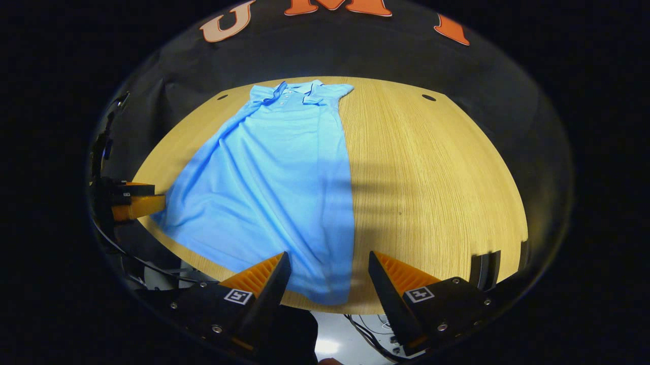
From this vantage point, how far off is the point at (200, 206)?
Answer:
It's 18 centimetres away.
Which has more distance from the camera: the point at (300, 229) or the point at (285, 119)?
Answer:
The point at (285, 119) is further away.
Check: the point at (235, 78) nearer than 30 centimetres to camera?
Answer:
no
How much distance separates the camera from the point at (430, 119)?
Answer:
The point at (430, 119) sits about 30 centimetres away.
